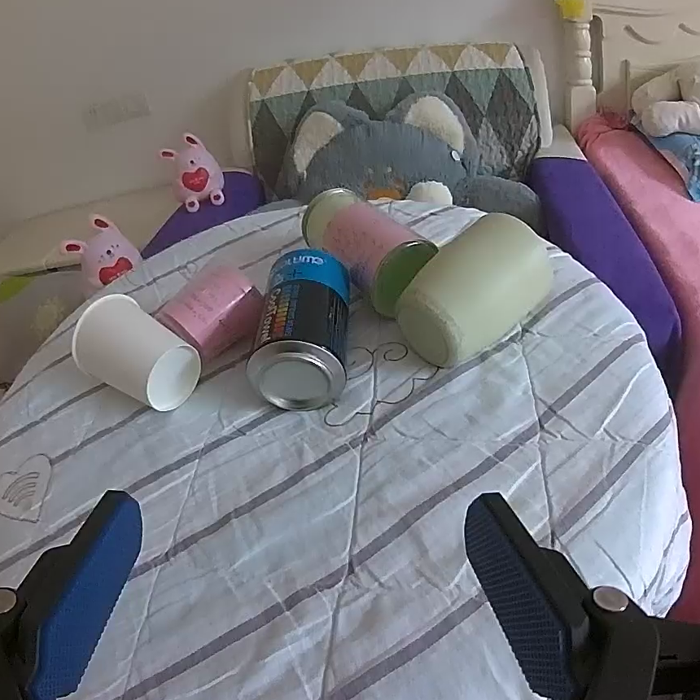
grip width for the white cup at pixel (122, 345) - 58 mm
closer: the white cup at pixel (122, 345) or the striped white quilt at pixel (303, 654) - the striped white quilt
